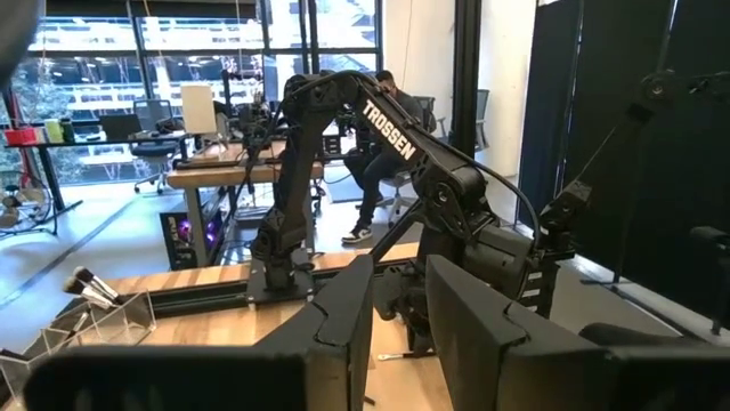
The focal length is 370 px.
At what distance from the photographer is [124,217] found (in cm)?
363.5

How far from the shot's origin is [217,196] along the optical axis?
8.785 ft

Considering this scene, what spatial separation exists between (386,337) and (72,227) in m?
3.956

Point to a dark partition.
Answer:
[617,171]

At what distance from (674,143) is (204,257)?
99.66 inches

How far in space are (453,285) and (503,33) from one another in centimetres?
417.4

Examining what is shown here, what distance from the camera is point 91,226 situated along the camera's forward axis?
3422 millimetres

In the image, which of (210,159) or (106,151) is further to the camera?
(106,151)

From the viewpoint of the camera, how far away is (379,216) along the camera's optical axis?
129.05 inches

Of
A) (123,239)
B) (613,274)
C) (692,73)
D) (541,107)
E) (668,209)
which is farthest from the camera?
(123,239)

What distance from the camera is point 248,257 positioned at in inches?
97.15

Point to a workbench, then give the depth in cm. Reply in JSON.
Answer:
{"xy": [211, 171], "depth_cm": 181.6}

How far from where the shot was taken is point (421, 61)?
4074mm

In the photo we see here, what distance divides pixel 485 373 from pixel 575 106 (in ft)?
9.071

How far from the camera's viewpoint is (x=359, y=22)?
161.14 inches

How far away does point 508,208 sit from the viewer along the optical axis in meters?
3.446

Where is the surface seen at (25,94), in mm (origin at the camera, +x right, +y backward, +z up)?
(-3388, -3630, 1138)

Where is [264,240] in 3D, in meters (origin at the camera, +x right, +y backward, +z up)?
(-0.191, -0.682, -0.058)

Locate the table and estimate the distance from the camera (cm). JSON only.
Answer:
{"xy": [205, 329], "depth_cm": 62.1}

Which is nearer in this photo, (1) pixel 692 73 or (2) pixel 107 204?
(1) pixel 692 73
